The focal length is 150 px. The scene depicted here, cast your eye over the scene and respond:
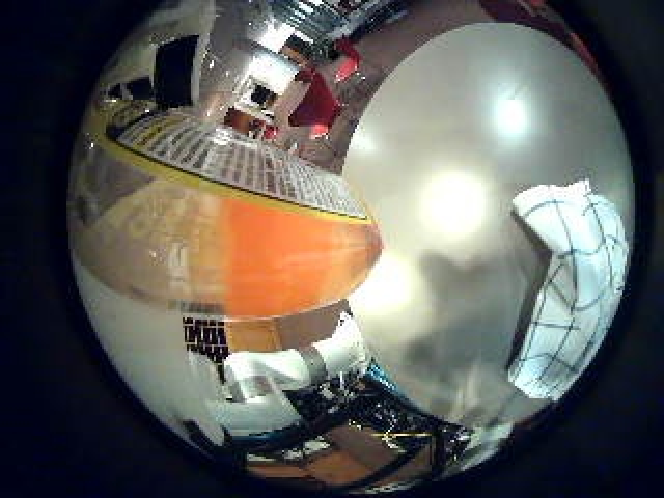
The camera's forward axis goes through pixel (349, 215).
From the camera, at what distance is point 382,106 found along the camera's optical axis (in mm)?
378

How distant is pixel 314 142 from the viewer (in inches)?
104.12

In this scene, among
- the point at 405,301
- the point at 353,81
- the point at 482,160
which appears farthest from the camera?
the point at 353,81

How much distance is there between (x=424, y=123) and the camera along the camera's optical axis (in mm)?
278

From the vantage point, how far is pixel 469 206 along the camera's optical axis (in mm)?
195

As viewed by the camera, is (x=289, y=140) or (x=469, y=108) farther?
(x=289, y=140)

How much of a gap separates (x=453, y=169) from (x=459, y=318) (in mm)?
231

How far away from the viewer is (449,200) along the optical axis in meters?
0.22

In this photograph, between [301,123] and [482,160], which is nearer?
[482,160]

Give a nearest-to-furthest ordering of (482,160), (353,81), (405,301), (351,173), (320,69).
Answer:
(482,160) → (405,301) → (351,173) → (353,81) → (320,69)

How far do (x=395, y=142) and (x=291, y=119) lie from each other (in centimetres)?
104.6

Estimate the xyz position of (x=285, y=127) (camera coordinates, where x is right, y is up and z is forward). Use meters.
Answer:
(-1.954, 2.422, 4.134)

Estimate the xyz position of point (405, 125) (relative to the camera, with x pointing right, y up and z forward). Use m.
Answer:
(0.123, 0.185, 0.312)

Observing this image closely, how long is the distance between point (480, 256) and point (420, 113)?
0.30 metres

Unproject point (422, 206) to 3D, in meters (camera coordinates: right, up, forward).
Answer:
(0.123, 0.004, 0.252)

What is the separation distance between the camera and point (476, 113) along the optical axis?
20.0 centimetres

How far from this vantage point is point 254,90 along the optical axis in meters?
4.15

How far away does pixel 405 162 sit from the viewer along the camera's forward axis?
294mm

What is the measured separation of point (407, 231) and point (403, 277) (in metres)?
0.08

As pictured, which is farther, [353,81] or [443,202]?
[353,81]

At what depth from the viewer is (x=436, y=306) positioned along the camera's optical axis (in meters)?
0.19

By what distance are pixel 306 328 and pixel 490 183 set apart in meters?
1.33

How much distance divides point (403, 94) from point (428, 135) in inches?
6.56
